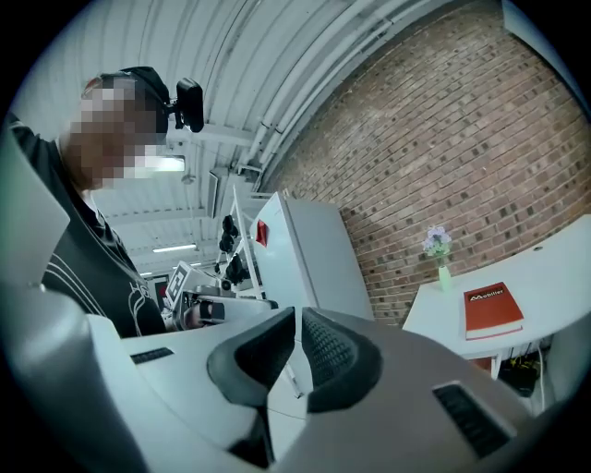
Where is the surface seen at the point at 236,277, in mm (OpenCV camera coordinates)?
(-617, 420, 1327)

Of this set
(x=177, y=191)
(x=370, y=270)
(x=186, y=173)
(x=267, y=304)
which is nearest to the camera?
(x=267, y=304)

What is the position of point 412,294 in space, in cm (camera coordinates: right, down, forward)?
(80.0, 40.0, 75.9)

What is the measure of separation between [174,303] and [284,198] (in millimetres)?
743

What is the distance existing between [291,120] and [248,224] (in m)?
1.208

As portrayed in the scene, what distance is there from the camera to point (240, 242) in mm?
1215

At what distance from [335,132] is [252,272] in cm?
146.8

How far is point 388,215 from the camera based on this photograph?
875 mm

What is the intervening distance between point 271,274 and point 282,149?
168.9cm

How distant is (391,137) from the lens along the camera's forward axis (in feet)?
2.469

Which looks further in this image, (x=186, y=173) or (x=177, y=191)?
(x=177, y=191)

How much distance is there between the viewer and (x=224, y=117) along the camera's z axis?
1.279 meters

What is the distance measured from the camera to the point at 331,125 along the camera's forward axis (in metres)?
1.129

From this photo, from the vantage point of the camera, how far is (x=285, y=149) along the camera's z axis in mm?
1704

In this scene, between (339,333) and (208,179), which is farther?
(208,179)

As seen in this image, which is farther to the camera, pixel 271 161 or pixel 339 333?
pixel 271 161

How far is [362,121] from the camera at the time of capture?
2.928ft

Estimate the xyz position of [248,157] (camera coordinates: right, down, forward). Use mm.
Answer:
(-623, -1026, 1600)

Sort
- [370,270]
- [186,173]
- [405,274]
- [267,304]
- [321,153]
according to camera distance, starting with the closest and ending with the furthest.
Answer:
1. [267,304]
2. [405,274]
3. [370,270]
4. [321,153]
5. [186,173]

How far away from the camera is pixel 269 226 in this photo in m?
0.865

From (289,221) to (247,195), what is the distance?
87.8 centimetres

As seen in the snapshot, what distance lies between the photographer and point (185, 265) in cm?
18.5

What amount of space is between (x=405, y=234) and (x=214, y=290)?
1051mm
